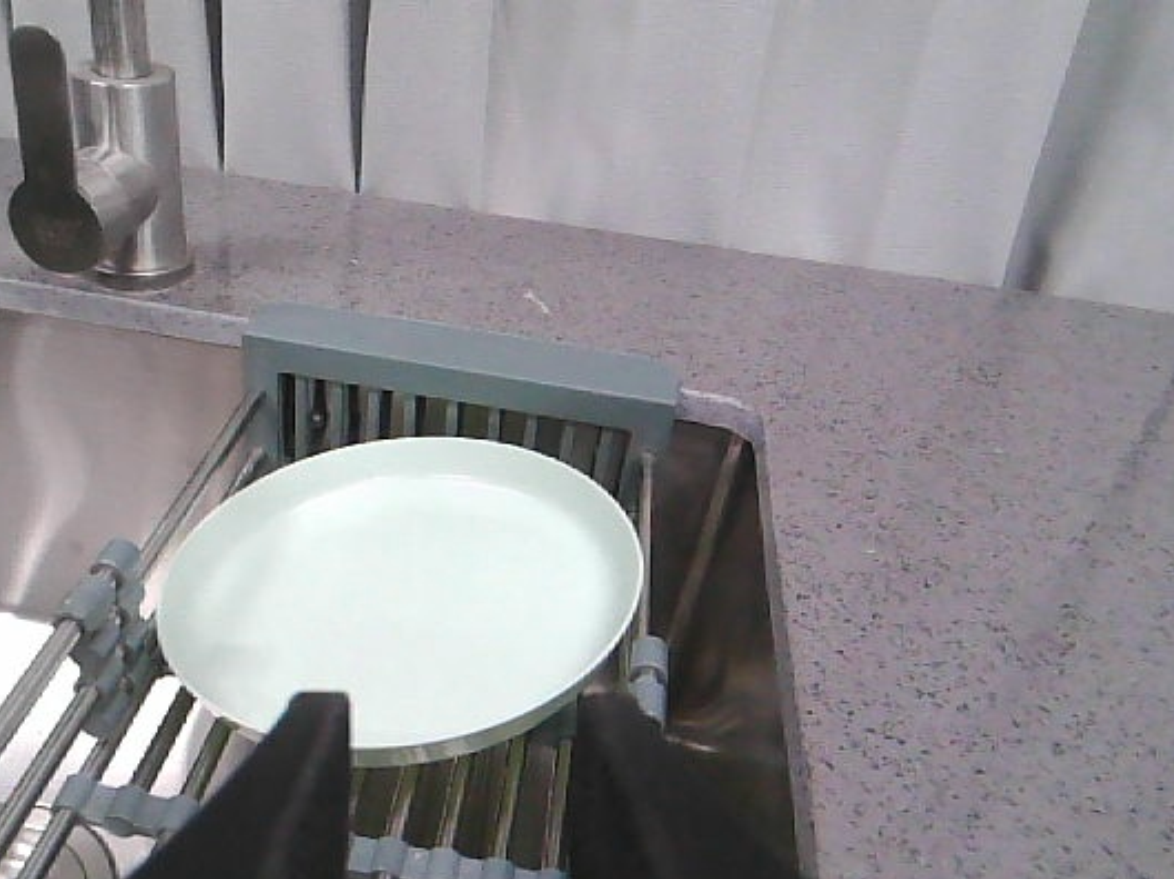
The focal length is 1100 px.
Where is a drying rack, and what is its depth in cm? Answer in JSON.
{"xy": [460, 389], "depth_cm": 48.4}
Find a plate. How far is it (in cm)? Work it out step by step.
Position in the image: (405, 580)
Edge pixels: (159, 623), (643, 579)
Size in the image = √((643 − 159)² + (623 − 579)²) = 486 px
Physical size ≈ 17.6 cm
Distance from the camera = focal length × physical size / size in the image = 1100 × 17.6 / 486 = 39.8 cm
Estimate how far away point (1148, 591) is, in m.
0.383
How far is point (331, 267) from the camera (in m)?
0.557
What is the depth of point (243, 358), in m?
0.494
